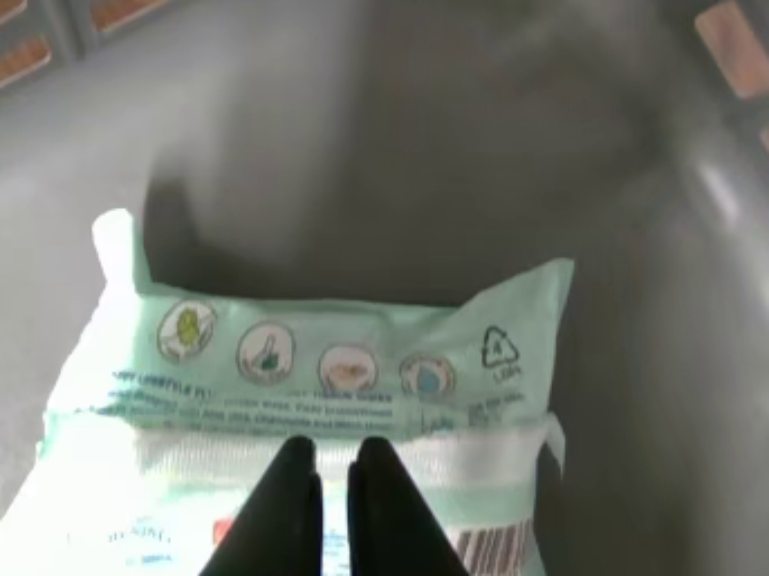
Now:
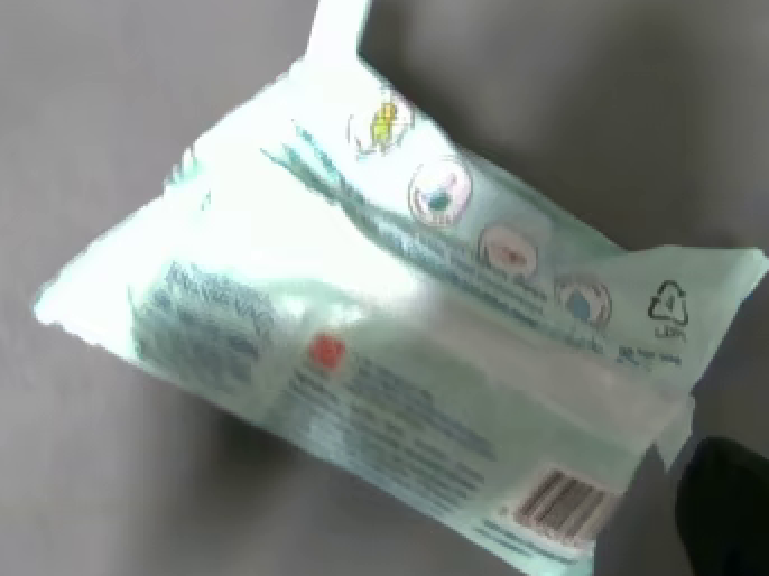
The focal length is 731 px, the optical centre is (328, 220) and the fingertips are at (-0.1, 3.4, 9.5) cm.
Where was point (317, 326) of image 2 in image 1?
[210, 516]
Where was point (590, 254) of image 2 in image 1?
[422, 327]
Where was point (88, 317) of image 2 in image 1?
out of view
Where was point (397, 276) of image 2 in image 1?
[257, 450]
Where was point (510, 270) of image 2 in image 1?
[353, 385]
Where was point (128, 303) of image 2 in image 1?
[45, 572]
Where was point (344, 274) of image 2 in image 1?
[210, 469]
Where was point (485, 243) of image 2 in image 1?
[324, 372]
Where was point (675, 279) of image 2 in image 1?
[494, 323]
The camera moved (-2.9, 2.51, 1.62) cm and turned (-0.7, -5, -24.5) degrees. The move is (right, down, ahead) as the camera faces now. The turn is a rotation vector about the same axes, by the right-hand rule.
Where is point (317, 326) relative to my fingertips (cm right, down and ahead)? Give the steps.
Same point in image 1: (210, 516)
Lens distortion: small
Corrected for the turn = (210, 516) rotated by (0.7, 5, 24.5) degrees = (166, 440)
Shift in x = 166 − 317 = -151 px
Pixels from centre = 166 − 328 = -162 px
Depth = (focal length × move right − pixels from centre × move ahead) ÷ shift = (731 × (-2.9) − (-162) × 1.62) ÷ (-151) = (-2119.9 − (-262.44)) ÷ (-151) = -1857.46 ÷ (-151) = 12.3 cm
Right of the camera = (x − centre x) × depth ÷ focal length = (317 − 328) × 12.3 ÷ 731 = -0.2 cm
Down from the camera = (y − centre y) × depth ÷ focal length = (326 − 220) × 12.3 ÷ 731 = 1.8 cm
From the fingertips = (right, down, depth) − fingertips = (-0.2, 1.8, 12.3) − (-0.1, 3.4, 9.5) = (-0.1, -1.6, 2.8) cm
Between the fingers? no
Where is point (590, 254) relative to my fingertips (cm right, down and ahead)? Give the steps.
Same point in image 1: (422, 327)
Lens distortion: small
Corrected for the turn = (422, 327) rotated by (0.7, 5, 24.5) degrees = (434, 363)
Shift in x = 434 − 590 = -156 px
Pixels from centre = 434 − 328 = 106 px
Depth = (focal length × move right − pixels from centre × move ahead) ÷ shift = (731 × (-2.9) − 106 × 1.62) ÷ (-156) = (-2119.9 − 171.72) ÷ (-156) = -2291.62 ÷ (-156) = 14.7 cm
Right of the camera = (x − centre x) × depth ÷ focal length = (590 − 328) × 14.7 ÷ 731 = 5.3 cm
Down from the camera = (y − centre y) × depth ÷ focal length = (254 − 220) × 14.7 ÷ 731 = 0.7 cm
From the fingertips = (right, down, depth) − fingertips = (5.3, 0.7, 14.7) − (-0.1, 3.4, 9.5) = (5.4, -2.7, 5.2) cm
Between the fingers? no
